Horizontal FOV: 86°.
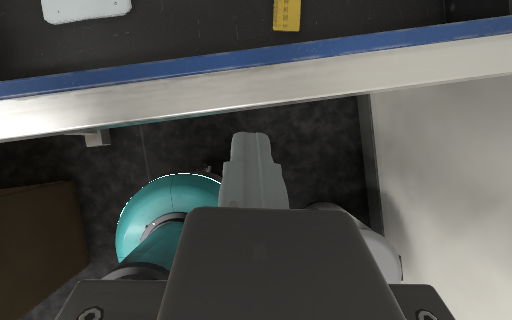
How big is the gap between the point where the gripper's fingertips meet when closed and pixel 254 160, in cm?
3.6

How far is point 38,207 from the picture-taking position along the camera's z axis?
33.95 inches

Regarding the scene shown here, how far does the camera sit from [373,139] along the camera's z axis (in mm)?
975

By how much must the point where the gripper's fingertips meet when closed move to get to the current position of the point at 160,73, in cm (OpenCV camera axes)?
(-8.0, -6.6, 7.2)

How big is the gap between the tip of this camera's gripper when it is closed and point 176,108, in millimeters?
108

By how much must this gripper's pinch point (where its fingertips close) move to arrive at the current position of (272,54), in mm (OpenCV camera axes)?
(18, -83, 73)

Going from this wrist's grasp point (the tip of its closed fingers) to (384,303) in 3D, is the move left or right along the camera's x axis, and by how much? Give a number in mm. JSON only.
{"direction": "right", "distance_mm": 20}

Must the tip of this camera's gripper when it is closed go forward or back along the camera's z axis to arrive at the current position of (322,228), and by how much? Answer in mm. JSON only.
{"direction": "back", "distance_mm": 122}

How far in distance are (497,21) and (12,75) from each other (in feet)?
1.744

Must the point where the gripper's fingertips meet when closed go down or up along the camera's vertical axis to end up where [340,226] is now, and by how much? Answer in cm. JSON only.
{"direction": "down", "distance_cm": 2.1}

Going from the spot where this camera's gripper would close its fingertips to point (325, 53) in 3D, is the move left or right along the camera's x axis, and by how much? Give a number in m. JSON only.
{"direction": "right", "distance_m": 0.065}

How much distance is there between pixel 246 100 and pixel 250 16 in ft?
0.541

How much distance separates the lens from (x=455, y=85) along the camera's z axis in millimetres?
574

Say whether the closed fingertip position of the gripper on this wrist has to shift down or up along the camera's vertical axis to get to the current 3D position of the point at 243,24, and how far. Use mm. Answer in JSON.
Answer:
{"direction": "up", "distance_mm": 163}

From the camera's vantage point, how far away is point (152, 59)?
1.147ft

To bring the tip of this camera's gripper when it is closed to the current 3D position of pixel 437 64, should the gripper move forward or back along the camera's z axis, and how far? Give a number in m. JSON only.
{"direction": "forward", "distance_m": 0.079}

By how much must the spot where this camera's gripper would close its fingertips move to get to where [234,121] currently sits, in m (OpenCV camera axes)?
(-0.079, -0.139, 0.889)

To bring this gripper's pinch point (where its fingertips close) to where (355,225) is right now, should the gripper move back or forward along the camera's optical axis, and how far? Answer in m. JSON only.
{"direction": "back", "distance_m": 0.120}

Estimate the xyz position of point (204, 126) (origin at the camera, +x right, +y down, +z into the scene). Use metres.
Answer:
(-0.198, -0.129, 1.056)
